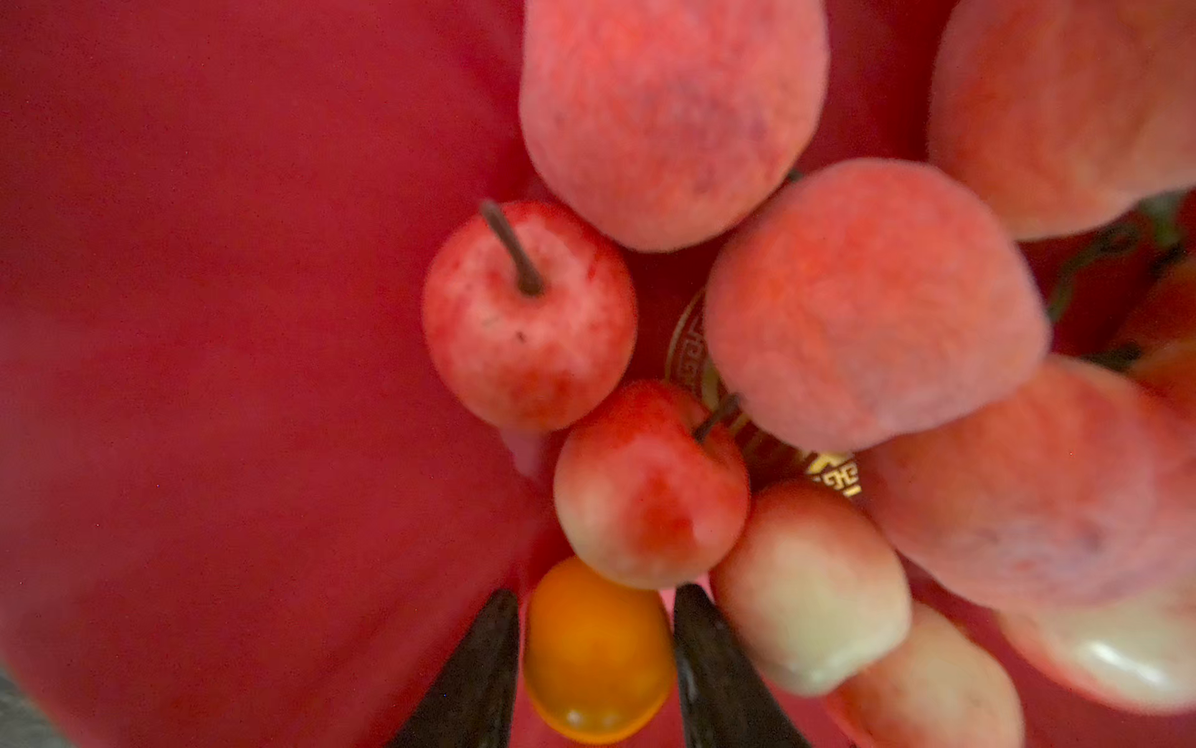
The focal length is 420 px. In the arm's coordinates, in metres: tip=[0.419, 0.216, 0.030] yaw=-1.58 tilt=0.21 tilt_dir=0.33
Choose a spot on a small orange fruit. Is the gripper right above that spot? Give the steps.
Small orange fruit: at (596, 652)
Spot straight below the gripper: (598, 611)
Gap right in the picture ≈ 0.000 m
Gap up in the picture ≈ 0.005 m, after correcting for the viewing angle (in raw pixels, the point is below the landing spot)
Picture right, in the arm's axes = (cos(yaw), sin(yaw)) = (cos(-1.58), sin(-1.58)) = (-0.009, -1.000)
Picture up, in the arm's axes = (-sin(yaw), cos(yaw)) = (1.000, -0.009)
Move = gap right × picture right + gap up × picture up = 0.000 × (-0.009, -1.000) + 0.005 × (1.000, -0.009) = (0.005, 0.000) m
Target = tip + move = (0.419, 0.216) + (0.005, 0.000) = (0.424, 0.216) m
Distance to move = √(0.005² + 0.000²) = 0.005 m
Lined up (within 0.02 m)? 0.005 < 0.02, so yes
